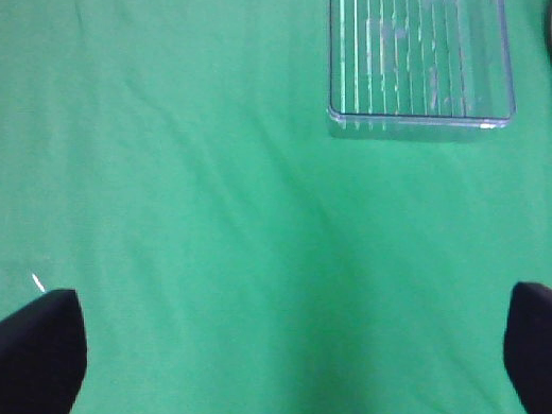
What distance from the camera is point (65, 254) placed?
1.245ft

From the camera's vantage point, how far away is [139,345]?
0.365 metres

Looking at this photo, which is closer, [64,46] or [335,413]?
[335,413]

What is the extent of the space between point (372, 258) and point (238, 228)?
0.330 feet

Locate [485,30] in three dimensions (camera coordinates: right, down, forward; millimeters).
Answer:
(175, -147, 428)

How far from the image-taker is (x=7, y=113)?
1.333 ft

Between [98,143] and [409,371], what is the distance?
0.280m

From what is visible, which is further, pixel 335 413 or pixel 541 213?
pixel 541 213

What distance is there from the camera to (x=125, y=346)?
1.195 ft

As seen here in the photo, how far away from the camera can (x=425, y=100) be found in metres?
0.418

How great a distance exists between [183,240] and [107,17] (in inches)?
7.76

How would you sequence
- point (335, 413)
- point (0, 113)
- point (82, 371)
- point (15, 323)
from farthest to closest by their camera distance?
point (0, 113)
point (335, 413)
point (82, 371)
point (15, 323)

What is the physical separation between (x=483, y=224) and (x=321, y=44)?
194mm

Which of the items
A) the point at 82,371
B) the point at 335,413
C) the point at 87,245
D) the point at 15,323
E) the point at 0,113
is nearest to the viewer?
the point at 15,323

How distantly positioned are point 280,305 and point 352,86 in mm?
183

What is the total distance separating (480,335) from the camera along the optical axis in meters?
0.371

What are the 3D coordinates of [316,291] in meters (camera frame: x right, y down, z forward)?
(0.029, 0.060, 0.377)

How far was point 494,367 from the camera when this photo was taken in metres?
0.365

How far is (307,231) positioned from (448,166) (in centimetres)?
12.4

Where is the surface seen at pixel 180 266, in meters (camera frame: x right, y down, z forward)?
(-0.068, 0.043, 0.379)

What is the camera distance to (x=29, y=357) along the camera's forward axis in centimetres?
10.0

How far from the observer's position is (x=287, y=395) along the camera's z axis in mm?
358

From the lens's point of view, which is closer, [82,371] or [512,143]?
[82,371]
